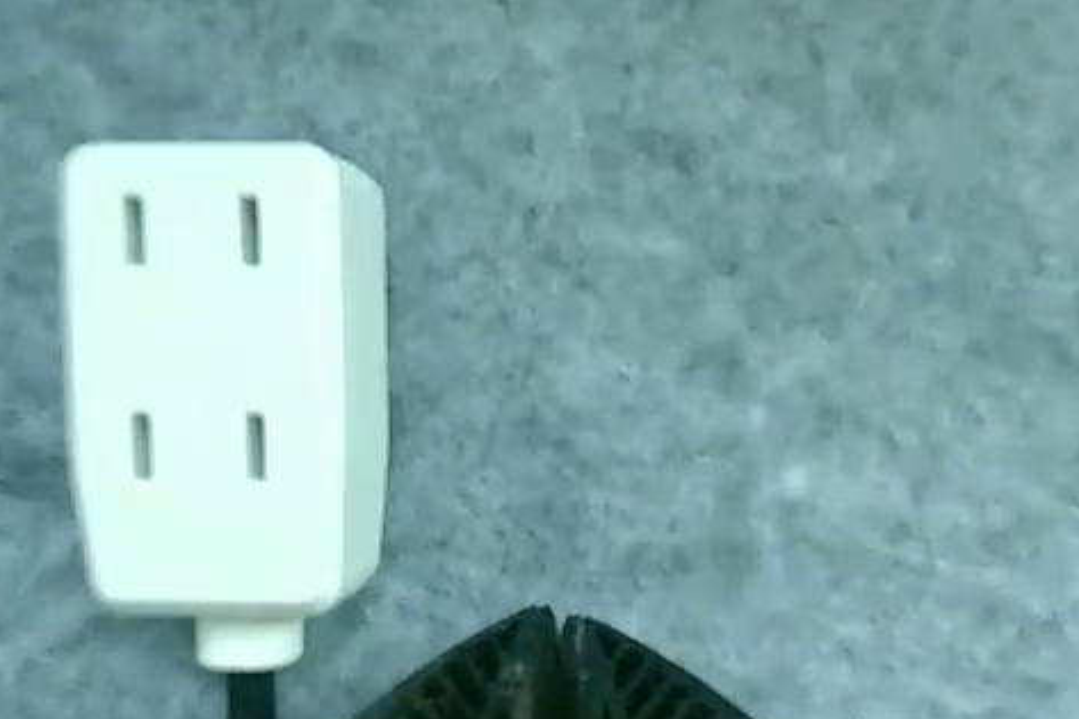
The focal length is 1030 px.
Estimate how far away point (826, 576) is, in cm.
13.3
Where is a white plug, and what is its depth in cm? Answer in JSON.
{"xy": [224, 261], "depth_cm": 11.1}
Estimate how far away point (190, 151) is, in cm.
11.1
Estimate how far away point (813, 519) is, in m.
0.13
